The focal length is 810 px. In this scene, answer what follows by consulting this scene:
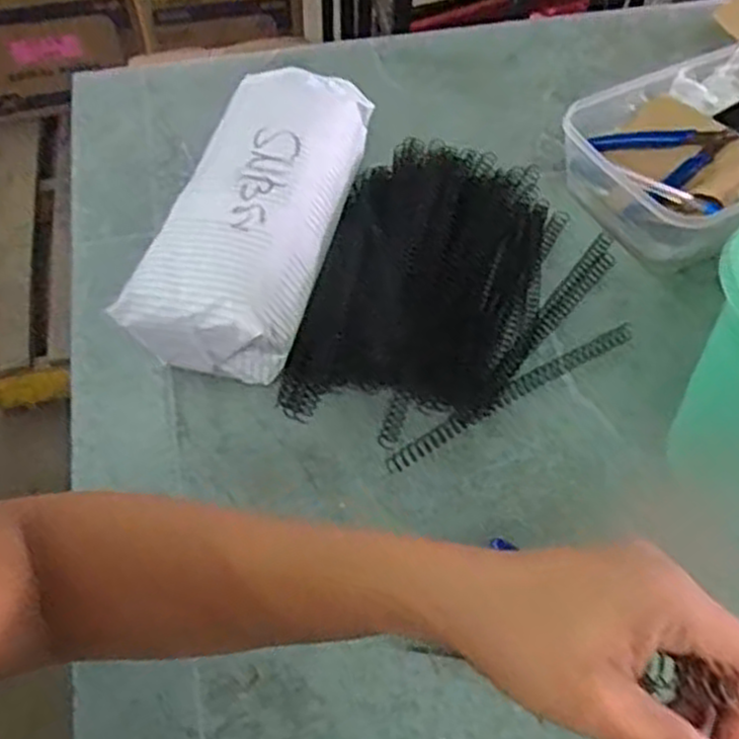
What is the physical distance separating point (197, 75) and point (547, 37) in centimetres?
36.2

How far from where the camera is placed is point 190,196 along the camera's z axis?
0.586 m

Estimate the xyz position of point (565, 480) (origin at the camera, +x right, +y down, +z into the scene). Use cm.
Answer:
(12.8, 7.2, 52.4)

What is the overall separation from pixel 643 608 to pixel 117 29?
6.458 ft

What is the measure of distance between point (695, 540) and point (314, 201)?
34.0cm

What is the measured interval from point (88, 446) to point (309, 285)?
18.4 centimetres

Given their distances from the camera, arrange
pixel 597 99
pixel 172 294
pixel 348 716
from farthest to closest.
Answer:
pixel 597 99, pixel 172 294, pixel 348 716

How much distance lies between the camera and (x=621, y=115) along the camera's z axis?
0.668m

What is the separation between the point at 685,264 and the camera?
61.8 centimetres

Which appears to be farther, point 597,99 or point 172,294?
point 597,99

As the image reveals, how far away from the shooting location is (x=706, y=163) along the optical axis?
2.150 ft

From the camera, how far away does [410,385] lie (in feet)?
1.834

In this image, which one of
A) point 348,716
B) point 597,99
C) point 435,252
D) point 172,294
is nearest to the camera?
point 348,716

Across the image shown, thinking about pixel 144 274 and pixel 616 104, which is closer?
pixel 144 274

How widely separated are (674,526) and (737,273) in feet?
0.602

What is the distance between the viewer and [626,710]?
25.6 centimetres

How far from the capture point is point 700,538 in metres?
0.491

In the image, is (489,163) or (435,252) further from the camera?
(489,163)

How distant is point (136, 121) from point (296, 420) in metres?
0.359

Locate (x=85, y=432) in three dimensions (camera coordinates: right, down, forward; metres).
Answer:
(-0.195, 0.043, 0.570)

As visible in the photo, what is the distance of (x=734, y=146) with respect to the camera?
0.655 m

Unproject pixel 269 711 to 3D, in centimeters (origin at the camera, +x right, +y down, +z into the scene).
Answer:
(-5.4, 18.7, 45.0)

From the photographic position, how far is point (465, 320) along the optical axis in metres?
0.582
